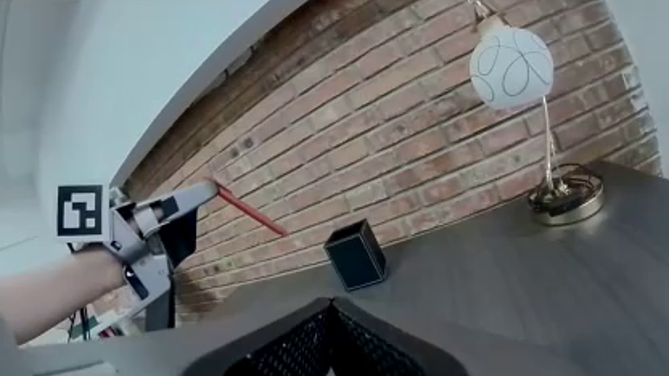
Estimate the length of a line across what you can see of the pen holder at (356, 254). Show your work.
Physical size ~ 10.0 cm
Edges: (334, 268), (378, 246)
Size in the image = sqrt((378 - 334)**2 + (268 - 246)**2) = 49 px
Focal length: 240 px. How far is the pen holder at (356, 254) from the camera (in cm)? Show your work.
Distance = focal length * physical size / size in the image = 240 * 10.0 / 49 = 49.0 cm
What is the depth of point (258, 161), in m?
0.736
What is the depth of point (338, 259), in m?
0.486
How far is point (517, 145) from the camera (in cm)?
48.0
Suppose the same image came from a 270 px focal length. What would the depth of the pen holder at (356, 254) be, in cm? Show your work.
Distance = focal length * physical size / size in the image = 270 * 10.0 / 49 = 55.1 cm
